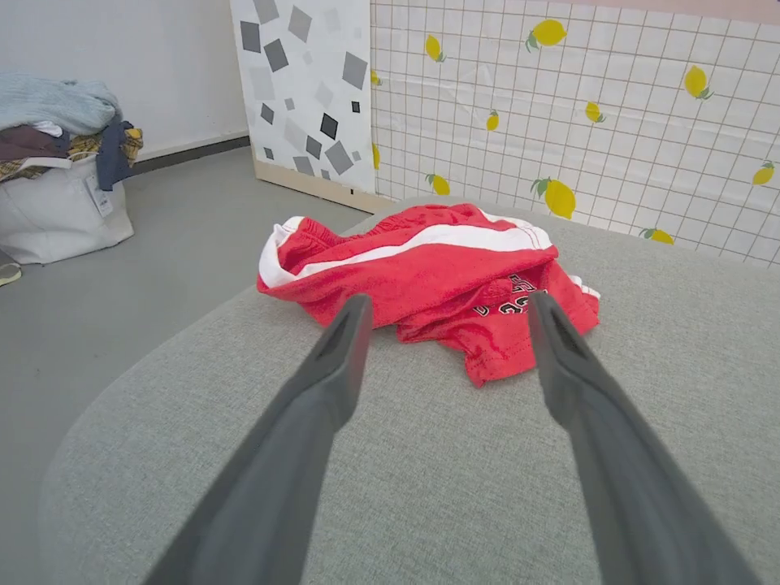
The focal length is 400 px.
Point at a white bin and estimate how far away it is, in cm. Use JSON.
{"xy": [46, 214], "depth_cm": 93.8}
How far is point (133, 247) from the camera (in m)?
1.112
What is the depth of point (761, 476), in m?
0.210
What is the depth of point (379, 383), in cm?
26.0
